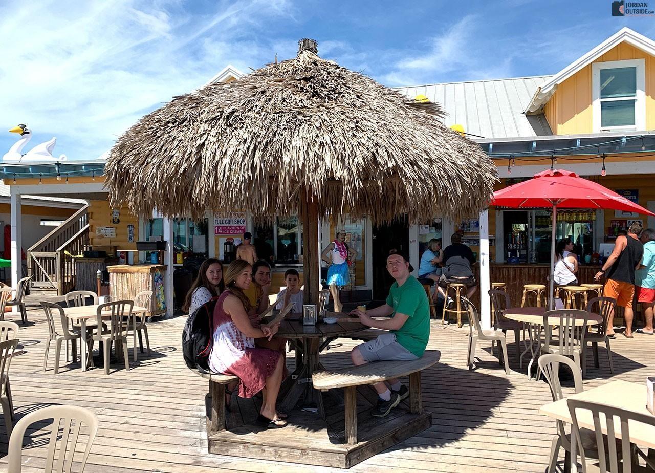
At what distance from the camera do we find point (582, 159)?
820cm

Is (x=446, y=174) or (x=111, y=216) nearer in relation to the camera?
(x=446, y=174)

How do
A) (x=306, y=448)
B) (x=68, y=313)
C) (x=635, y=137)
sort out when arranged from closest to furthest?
(x=306, y=448) → (x=68, y=313) → (x=635, y=137)

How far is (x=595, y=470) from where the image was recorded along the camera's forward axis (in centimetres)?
252

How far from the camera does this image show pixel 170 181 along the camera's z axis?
12.5 ft

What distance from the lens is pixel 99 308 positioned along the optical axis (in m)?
5.91

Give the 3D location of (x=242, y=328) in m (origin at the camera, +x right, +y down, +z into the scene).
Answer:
(-0.65, 0.71, 3.69)

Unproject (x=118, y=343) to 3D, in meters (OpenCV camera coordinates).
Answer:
(-2.77, 1.42, 6.34)

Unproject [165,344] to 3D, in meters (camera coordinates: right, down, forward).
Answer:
(-2.56, 1.70, 7.52)

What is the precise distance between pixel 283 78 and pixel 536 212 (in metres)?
8.40

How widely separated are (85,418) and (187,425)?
2.10 m

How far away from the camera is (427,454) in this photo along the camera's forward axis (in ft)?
11.7

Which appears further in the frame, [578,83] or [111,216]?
[111,216]

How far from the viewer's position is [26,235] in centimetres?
1903

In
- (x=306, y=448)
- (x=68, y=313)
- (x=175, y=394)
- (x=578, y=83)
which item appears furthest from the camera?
(x=578, y=83)

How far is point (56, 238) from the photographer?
44.8 feet

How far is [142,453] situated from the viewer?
3.65m

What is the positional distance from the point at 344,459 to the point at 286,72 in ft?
10.3

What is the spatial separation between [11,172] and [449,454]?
11006 millimetres

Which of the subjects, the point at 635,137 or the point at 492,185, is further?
the point at 635,137

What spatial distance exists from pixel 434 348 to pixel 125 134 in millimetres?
5070

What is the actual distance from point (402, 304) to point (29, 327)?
817cm

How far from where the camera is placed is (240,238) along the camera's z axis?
12.0 metres
